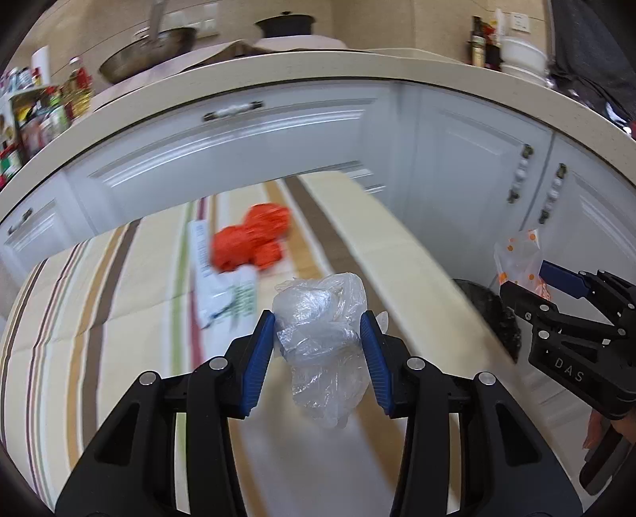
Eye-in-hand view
(1) The orange-red crumpled bag @ [251, 243]: how much farther than the white printed package @ [227, 294]?
Solution: roughly 0.033 m
(2) Distance of the surface at [324, 459] from the lens?
Solution: roughly 0.115 m
(3) The surface at [309, 99] farther than the surface at [312, 218] by?
Solution: roughly 0.145 m
(4) What is the distance between the camera and the surface at [332, 89]?
Solution: roughly 0.446 m
(5) What's the straight distance from the surface at [335, 182] over to the orange-red crumpled bag @ [251, 243]?
Solution: roughly 0.202 m
(6) Between the surface at [188, 141] and the surface at [373, 210], what's closest to the camera?
Solution: the surface at [373, 210]
